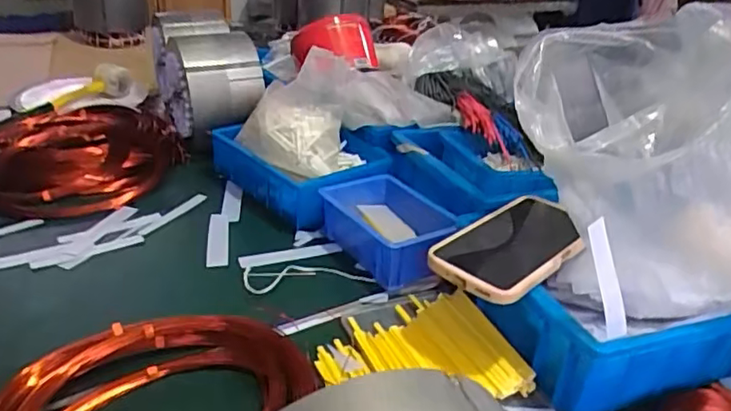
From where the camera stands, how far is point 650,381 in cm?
48.7

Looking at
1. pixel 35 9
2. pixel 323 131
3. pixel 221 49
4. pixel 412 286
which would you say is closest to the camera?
pixel 412 286

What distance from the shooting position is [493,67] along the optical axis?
933 millimetres

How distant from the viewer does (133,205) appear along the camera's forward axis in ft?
2.375

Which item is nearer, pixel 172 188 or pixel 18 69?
pixel 172 188

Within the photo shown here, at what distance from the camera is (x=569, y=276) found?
0.526 meters

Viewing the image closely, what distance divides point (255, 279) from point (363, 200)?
0.174m

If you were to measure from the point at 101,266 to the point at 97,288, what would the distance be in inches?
0.98

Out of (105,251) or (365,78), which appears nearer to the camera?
(105,251)

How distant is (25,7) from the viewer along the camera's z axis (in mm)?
1557

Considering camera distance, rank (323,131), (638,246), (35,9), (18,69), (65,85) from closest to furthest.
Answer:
(638,246)
(323,131)
(65,85)
(18,69)
(35,9)

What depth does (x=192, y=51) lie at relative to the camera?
0.815 meters

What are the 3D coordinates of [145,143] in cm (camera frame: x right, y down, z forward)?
(-29.7, -8.3, 81.1)

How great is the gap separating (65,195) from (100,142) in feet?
0.327

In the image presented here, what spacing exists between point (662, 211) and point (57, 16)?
4.977 feet

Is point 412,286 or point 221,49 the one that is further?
point 221,49

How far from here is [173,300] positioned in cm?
59.7

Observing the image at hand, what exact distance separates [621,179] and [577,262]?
84 millimetres

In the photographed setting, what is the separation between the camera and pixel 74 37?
4.595 ft

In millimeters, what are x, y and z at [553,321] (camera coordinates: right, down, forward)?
(141, 88, 460)

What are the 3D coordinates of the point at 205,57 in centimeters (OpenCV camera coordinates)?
(-21.4, -19.7, 80.8)

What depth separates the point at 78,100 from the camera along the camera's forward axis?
3.135ft

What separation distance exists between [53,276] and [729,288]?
0.601 m
